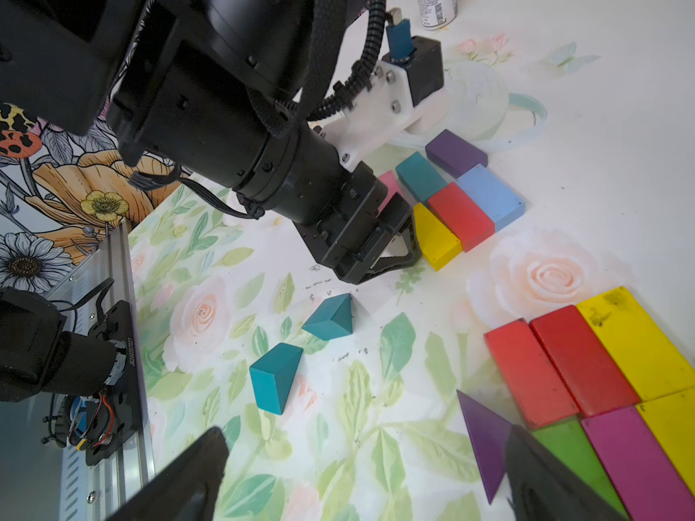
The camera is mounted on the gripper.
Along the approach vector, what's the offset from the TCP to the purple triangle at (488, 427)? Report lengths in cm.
5.4 cm
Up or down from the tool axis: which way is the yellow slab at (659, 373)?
Down
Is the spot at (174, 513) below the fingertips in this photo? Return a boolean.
True
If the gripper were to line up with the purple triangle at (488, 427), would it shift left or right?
Right
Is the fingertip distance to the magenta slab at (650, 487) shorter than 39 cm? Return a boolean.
True
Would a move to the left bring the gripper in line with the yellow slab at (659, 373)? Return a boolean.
False
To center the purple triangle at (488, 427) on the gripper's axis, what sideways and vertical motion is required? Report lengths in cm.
Right: 7.3 cm, down: 6.5 cm
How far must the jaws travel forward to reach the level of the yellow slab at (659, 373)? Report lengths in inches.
2.4 in
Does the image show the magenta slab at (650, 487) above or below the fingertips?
Below
